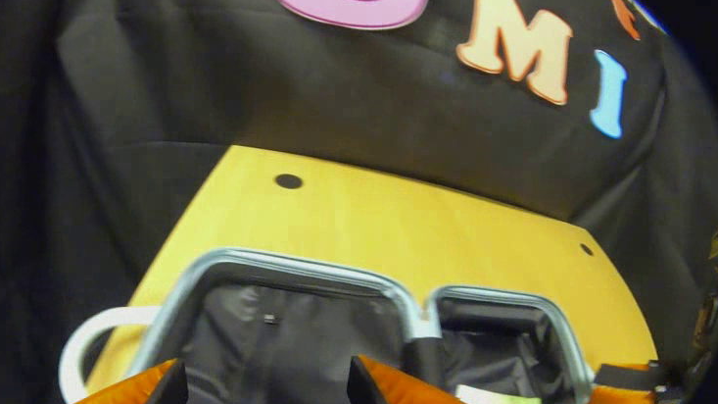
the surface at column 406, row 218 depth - 59 cm
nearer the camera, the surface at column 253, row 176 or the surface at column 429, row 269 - the surface at column 429, row 269
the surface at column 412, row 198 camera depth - 67 cm
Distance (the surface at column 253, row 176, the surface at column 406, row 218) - 31 cm
